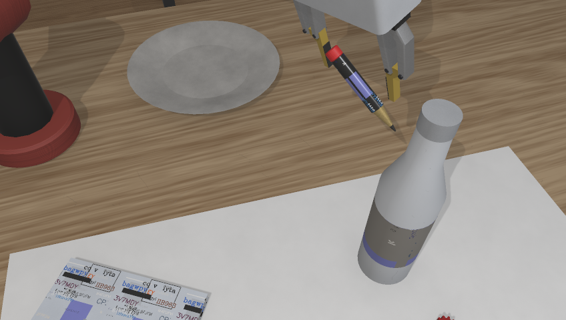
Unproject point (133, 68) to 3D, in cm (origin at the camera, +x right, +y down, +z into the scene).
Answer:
(-23.8, -14.6, 69.4)

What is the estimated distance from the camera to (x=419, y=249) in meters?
0.434

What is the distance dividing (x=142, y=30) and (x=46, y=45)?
164 mm

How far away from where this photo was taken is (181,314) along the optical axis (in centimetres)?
44.7

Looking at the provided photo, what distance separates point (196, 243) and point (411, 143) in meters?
0.283

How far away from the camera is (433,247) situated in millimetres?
511

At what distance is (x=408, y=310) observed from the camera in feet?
1.516

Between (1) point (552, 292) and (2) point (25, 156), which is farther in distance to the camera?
(2) point (25, 156)

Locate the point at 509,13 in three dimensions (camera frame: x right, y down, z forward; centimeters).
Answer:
(43.9, -28.4, 84.6)

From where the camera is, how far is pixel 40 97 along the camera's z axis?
56.7 cm

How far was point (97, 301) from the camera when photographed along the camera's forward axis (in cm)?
45.5

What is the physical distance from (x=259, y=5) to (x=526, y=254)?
630 millimetres

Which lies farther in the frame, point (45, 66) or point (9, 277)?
point (45, 66)

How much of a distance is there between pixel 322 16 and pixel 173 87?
33.4 centimetres

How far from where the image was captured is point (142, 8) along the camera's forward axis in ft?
7.248

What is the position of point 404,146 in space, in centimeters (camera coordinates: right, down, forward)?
(17.2, -1.9, 61.6)

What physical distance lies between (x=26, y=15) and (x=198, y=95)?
0.244 m

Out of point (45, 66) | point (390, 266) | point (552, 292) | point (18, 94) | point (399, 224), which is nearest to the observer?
point (399, 224)

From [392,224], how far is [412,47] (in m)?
0.156

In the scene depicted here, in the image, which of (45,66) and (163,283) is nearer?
(163,283)

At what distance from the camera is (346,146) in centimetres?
61.5

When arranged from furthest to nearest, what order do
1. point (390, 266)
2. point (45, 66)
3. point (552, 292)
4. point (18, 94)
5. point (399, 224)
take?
point (45, 66), point (18, 94), point (552, 292), point (390, 266), point (399, 224)

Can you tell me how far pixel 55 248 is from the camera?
0.505 metres
